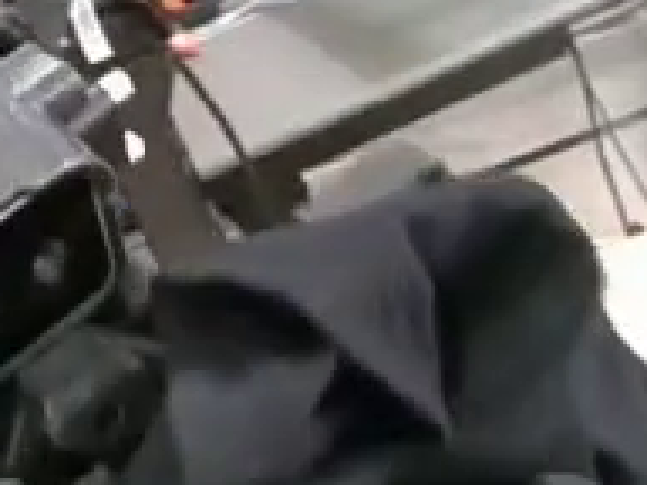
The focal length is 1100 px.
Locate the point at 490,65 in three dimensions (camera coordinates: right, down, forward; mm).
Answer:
(171, -184, 1199)

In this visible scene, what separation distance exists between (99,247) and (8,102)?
3.4 centimetres

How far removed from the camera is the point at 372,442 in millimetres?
199

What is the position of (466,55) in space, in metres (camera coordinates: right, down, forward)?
(0.145, -0.193, 1.189)

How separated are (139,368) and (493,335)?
7.0 centimetres

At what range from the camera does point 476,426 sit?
202mm

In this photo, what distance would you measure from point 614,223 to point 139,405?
263.2cm

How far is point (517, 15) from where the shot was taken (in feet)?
4.03

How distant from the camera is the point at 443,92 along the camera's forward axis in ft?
3.90

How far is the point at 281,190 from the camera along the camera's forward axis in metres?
1.15

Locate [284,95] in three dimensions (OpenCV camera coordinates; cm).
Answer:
(-4.7, -16.4, 125.5)

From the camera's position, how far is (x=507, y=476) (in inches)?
7.84

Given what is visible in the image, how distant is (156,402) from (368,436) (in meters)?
0.05

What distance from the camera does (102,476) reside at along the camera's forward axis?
202 mm

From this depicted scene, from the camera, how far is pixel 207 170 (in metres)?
1.13

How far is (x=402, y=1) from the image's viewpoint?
142.4 centimetres
